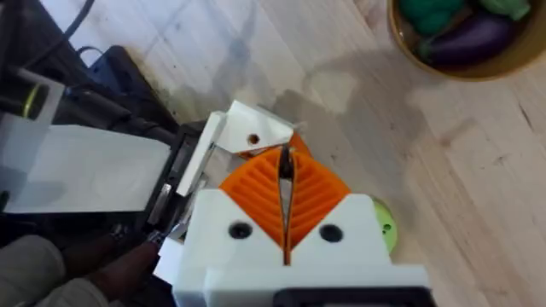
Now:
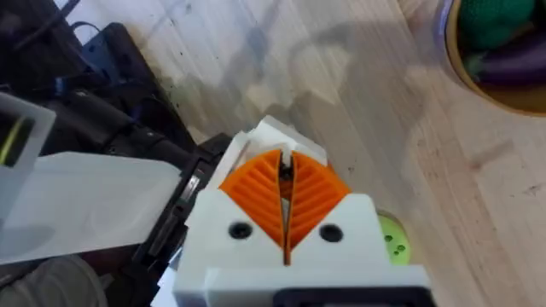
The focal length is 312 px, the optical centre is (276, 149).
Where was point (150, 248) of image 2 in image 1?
[149, 217]
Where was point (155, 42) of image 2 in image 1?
[151, 58]
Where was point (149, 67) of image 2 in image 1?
[147, 81]
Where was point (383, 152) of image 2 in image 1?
[360, 138]
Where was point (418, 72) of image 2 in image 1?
[382, 63]
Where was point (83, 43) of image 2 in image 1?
[88, 66]
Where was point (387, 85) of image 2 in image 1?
[356, 77]
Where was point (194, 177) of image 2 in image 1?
[181, 150]
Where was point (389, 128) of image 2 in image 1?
[363, 115]
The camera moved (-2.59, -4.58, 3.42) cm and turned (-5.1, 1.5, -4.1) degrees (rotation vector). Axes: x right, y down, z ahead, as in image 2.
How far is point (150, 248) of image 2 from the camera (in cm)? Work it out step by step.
In image 1: (149, 217)
Lens distortion: small
Corrected for the turn = (149, 217) rotated by (5.1, -1.5, 4.1) degrees = (138, 180)
Parallax in y = 180 - 248 = -68 px
Pixels from centre = 180 - 149 = 31 px
Depth = (focal length * move down - pixels from centre * move ahead) / parallax = (312 * (-4.58) - 31 * 3.42) / (-68) = (-1428.96 - 106.02) / (-68) = -1534.98 / (-68) = 22.6 cm
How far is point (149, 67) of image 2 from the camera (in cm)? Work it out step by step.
In image 1: (147, 81)
Lens distortion: small
Corrected for the turn = (147, 81) rotated by (5.1, -1.5, 4.1) degrees = (140, 41)
Parallax in y = 41 - 67 = -26 px
Pixels from centre = 41 - 149 = -108 px
Depth = (focal length * move down - pixels from centre * move ahead) / parallax = (312 * (-4.58) - (-108) * 3.42) / (-26) = (-1428.96 - (-369.36)) / (-26) = -1059.6 / (-26) = 40.8 cm
